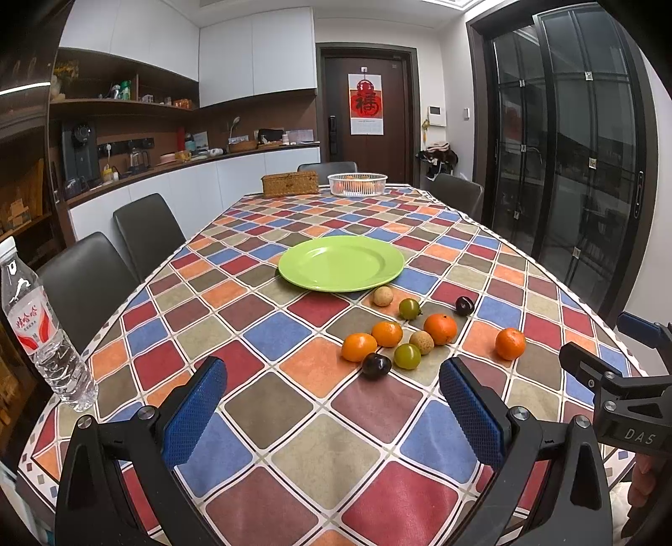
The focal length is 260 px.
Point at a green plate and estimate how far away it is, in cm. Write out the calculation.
Position in the image: (341, 263)
Endpoints: (278, 264), (405, 264)
Size in the image = 405 - 278 = 127 px
Actual size ~ 21.6 cm
Depth = focal length * actual size / size in the image = 260 * 21.6 / 127 = 44.2 cm
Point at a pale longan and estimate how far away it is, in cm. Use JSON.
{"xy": [383, 296], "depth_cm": 34.4}
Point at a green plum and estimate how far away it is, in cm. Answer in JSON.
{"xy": [410, 309], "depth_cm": 31.5}
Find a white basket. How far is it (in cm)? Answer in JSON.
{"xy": [357, 185], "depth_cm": 96.5}
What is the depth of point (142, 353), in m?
0.277
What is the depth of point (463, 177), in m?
1.907
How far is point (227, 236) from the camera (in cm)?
66.0
